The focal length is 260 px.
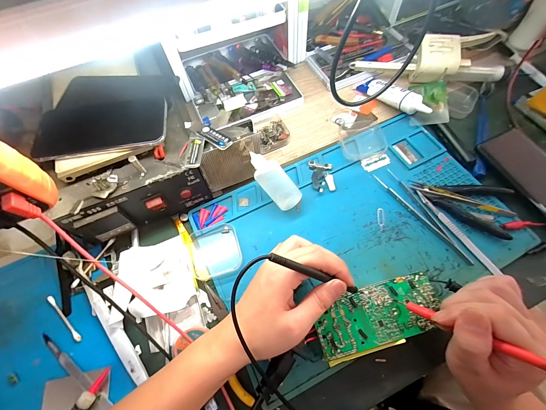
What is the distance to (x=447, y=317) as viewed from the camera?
0.717 feet

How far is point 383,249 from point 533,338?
0.147m

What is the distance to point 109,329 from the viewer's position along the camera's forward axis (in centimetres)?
28.4

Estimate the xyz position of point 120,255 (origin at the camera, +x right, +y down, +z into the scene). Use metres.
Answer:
(-0.192, 0.063, 0.325)

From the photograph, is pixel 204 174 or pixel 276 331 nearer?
pixel 276 331

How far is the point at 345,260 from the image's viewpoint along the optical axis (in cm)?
32.2

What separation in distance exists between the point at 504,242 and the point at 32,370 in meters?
0.553

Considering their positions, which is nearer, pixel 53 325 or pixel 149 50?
pixel 53 325

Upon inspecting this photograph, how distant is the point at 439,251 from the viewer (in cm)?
31.6

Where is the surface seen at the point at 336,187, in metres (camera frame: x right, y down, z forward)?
(0.088, -0.024, 0.362)

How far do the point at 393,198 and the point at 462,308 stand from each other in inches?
6.62

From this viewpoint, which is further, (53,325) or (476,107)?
(476,107)

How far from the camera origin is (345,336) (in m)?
0.260

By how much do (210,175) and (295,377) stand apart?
24.9cm

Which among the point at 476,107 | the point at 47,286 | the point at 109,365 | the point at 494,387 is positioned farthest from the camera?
the point at 476,107

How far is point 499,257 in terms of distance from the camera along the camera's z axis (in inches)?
11.90

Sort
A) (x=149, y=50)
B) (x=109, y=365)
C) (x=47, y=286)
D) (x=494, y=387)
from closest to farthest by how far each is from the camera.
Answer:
(x=494, y=387)
(x=109, y=365)
(x=47, y=286)
(x=149, y=50)

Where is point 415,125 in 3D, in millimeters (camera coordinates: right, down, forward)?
(224, -125, 407)

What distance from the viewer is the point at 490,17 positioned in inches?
18.29

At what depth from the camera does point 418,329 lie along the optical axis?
25.9cm

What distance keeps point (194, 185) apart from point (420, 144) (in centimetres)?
33.2

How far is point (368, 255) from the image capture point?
0.319 meters

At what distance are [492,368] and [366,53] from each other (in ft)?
1.622
